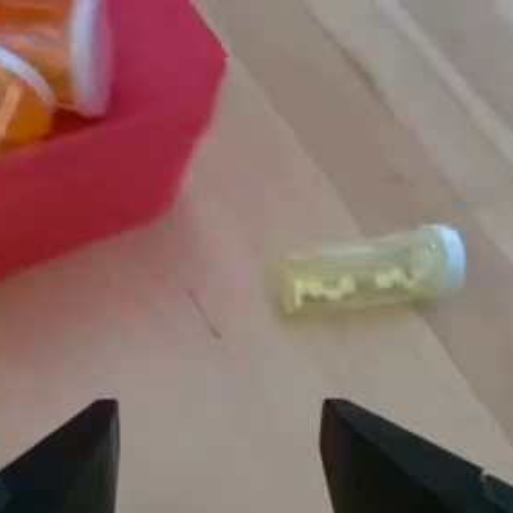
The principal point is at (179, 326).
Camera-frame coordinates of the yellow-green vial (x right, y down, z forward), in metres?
0.080, -0.020, 0.208
